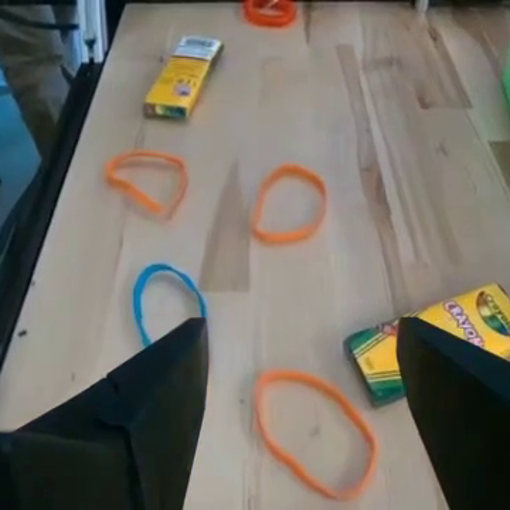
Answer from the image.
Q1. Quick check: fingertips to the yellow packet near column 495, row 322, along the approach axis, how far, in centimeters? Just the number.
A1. 12.3

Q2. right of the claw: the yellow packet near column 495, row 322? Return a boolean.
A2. True

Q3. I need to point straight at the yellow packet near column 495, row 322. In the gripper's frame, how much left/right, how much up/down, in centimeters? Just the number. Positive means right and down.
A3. (11.2, 6.6)

